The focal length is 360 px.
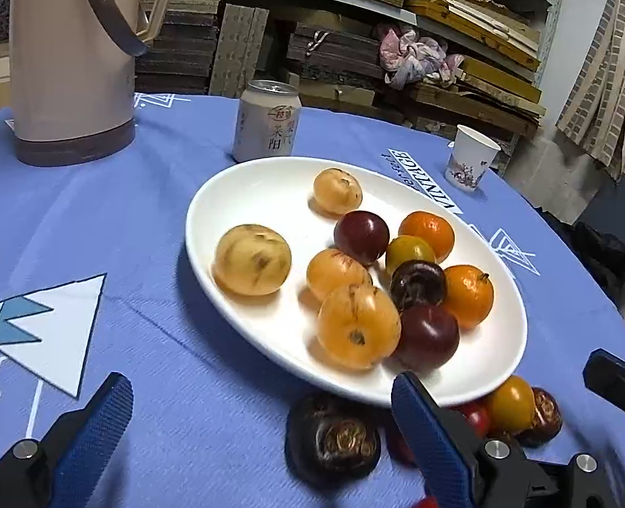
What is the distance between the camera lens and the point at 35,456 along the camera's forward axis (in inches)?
2.07

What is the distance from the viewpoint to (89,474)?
0.07m

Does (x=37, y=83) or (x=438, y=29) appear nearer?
(x=37, y=83)

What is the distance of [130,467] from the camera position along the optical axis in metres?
0.12

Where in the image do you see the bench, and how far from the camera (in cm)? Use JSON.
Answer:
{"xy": [29, 243], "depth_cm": 20.5}

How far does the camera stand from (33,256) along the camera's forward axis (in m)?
0.20

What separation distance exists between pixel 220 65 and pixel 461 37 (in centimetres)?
99.4

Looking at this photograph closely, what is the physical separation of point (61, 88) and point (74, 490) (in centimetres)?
35.7

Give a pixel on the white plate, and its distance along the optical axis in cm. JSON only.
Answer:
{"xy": [238, 185], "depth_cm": 27.7}

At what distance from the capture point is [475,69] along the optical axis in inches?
49.18

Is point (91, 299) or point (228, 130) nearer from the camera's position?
point (91, 299)

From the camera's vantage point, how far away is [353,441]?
0.471 ft

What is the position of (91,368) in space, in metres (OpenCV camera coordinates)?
(-0.113, 0.059, 0.152)

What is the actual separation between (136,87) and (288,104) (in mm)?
1122

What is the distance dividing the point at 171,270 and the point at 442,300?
0.18 meters

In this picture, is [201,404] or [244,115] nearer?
[201,404]

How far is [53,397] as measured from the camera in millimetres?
132

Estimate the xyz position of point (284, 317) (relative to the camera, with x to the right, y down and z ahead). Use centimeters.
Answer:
(-1.6, 3.8, 20.8)

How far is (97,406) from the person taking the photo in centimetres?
8.0
